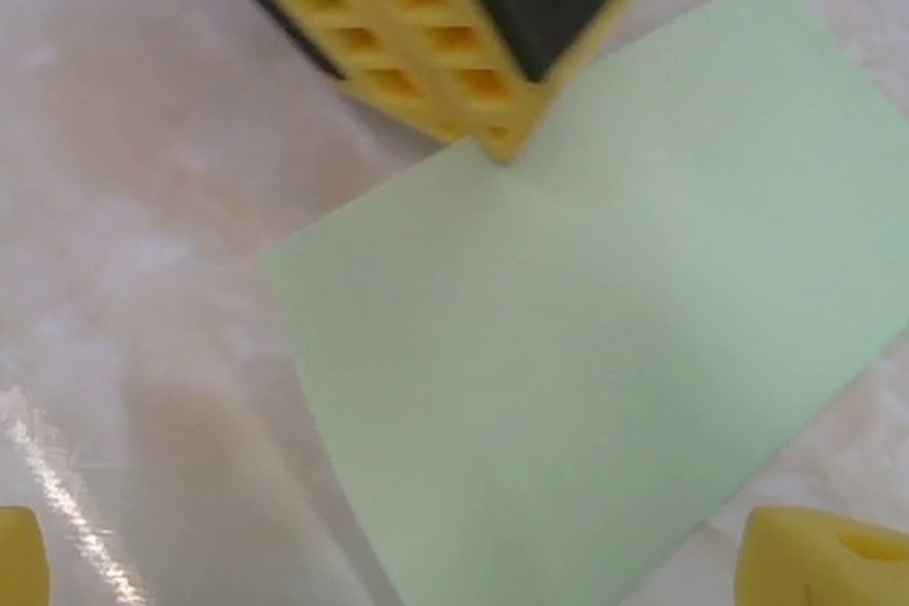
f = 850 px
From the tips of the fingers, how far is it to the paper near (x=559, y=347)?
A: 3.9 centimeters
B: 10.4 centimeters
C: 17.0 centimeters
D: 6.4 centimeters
B: 10.4 centimeters
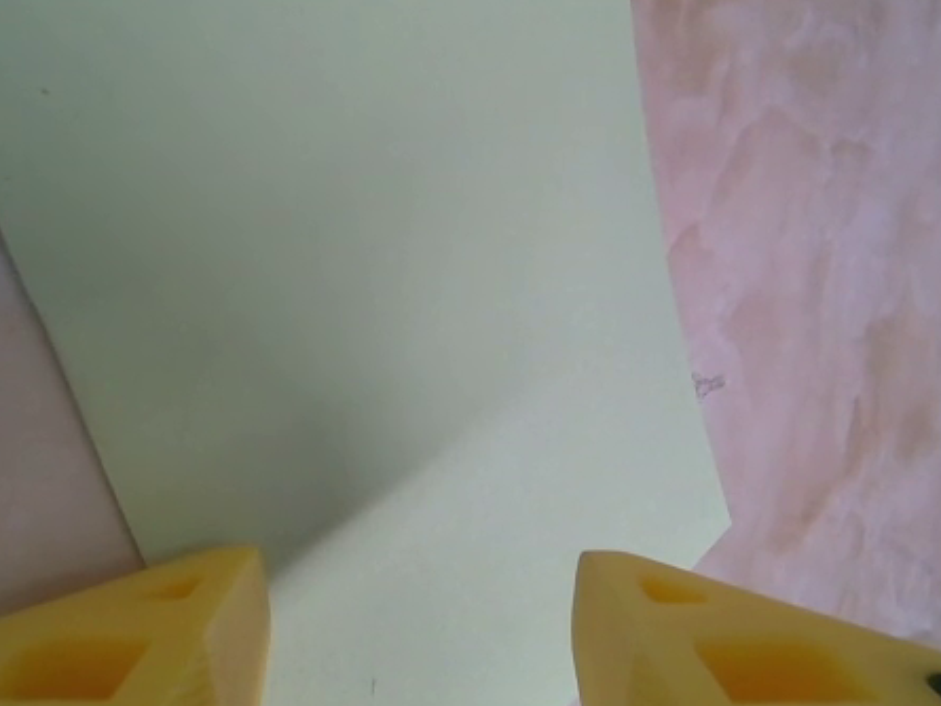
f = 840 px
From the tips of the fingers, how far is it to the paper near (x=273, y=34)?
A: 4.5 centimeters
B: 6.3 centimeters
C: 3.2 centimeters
B: 6.3 centimeters
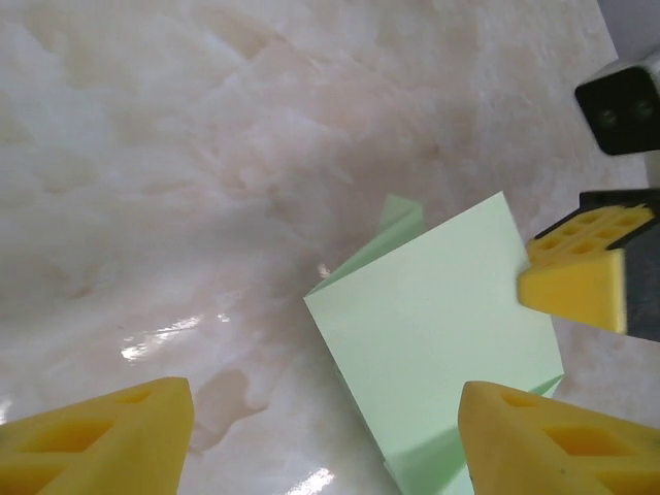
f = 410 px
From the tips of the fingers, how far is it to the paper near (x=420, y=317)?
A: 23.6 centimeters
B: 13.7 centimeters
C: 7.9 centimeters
C: 7.9 centimeters
